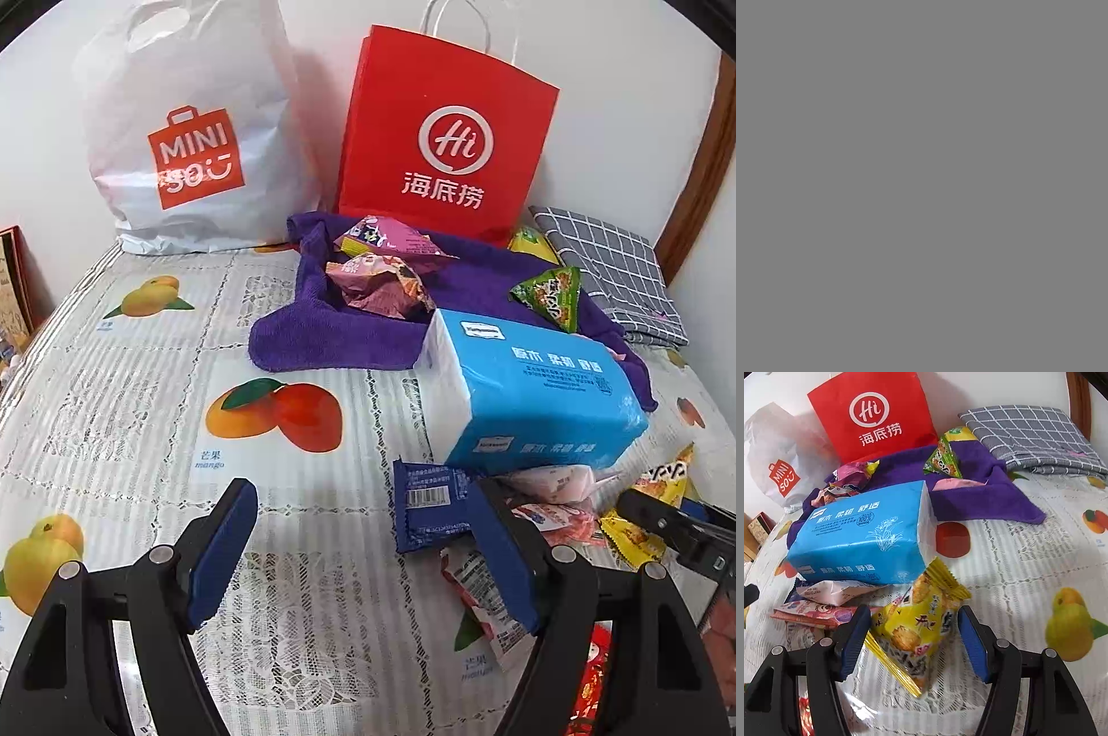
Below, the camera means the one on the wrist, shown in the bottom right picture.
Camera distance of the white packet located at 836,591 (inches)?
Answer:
5.0 in, roughly.
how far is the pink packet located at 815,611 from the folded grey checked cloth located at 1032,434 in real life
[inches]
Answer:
Looks like 19.0 in.
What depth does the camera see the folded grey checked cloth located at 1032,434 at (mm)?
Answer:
I'd estimate 267 mm.
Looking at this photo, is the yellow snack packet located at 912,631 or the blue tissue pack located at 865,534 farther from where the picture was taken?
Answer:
The blue tissue pack, it's more distant.
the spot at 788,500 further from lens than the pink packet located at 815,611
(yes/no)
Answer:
yes
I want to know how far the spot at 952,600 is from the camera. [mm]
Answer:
I'd estimate 119 mm.
